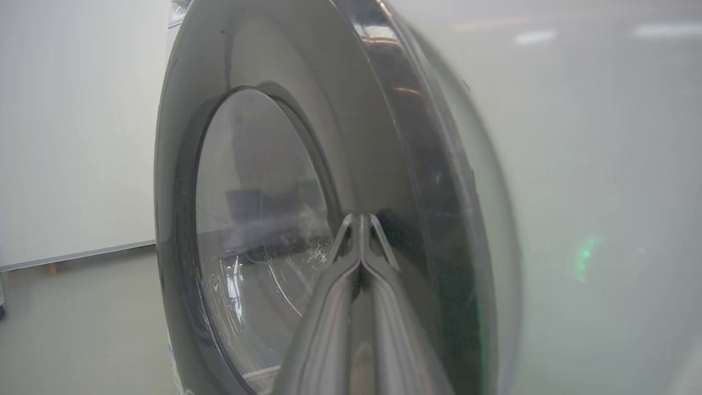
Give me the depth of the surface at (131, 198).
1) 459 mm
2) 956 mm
2) 956 mm
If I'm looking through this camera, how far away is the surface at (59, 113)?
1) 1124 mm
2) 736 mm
2) 736 mm
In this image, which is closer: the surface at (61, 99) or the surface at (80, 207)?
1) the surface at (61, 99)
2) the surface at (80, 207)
1) the surface at (61, 99)
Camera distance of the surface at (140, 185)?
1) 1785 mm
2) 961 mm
2) 961 mm
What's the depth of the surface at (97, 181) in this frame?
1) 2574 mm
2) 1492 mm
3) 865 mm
3) 865 mm
